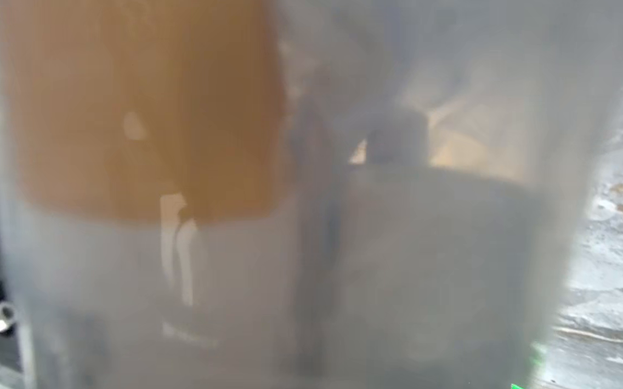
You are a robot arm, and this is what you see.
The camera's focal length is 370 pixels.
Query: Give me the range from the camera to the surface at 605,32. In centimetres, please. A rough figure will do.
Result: Approximately 12 centimetres.
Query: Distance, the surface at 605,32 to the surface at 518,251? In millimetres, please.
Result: Approximately 82 millimetres.
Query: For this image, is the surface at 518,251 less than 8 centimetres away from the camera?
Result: Nope.
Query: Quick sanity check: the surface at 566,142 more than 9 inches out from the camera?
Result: Nope.
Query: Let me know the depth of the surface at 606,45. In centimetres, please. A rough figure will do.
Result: Approximately 12 centimetres.
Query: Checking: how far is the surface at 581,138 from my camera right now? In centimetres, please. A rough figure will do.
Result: Approximately 13 centimetres.
